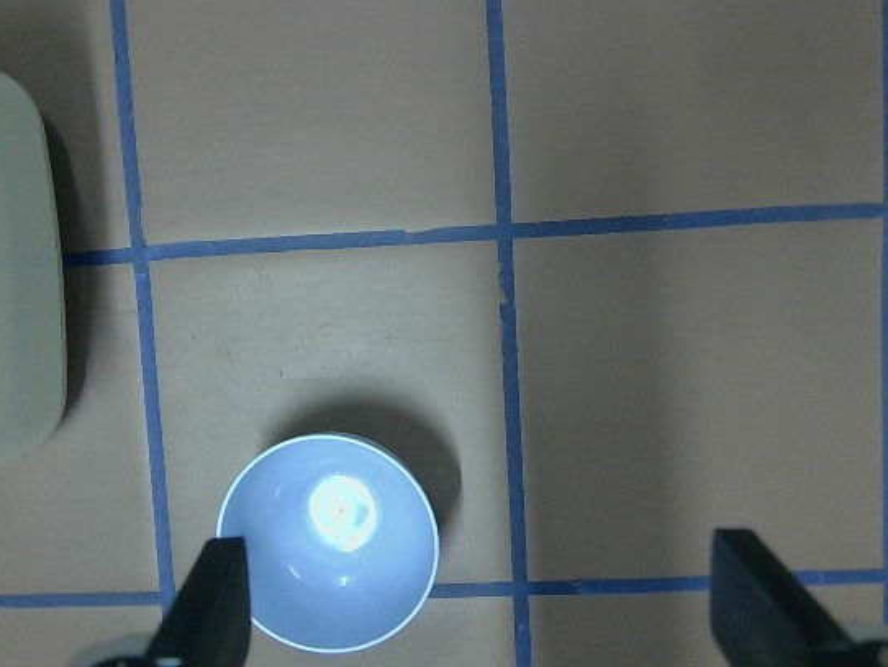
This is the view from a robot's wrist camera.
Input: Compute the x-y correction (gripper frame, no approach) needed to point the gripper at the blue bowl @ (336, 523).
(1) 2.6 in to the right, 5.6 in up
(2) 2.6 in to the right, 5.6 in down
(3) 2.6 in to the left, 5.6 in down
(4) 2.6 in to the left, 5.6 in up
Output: 3
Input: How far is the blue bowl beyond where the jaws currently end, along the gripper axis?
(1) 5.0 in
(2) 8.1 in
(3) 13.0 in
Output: 3
